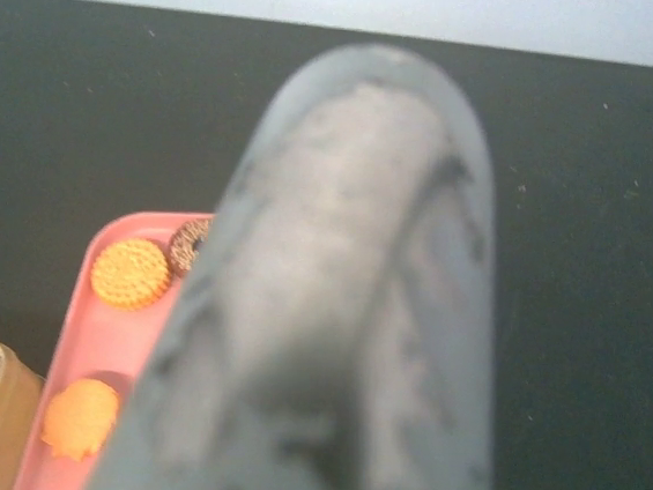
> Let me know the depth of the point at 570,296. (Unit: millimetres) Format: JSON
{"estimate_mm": 328}
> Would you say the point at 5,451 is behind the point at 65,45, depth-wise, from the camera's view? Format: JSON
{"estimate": false}
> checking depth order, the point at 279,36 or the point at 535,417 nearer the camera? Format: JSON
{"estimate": "point at 535,417"}
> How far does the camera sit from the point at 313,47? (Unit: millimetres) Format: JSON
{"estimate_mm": 474}
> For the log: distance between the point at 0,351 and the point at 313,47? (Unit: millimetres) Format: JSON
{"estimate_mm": 371}
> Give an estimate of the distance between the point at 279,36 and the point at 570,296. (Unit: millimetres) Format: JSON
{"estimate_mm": 346}
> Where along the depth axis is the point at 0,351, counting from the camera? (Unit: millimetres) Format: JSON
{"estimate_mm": 227}
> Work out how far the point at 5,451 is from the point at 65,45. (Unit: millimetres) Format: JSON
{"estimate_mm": 381}
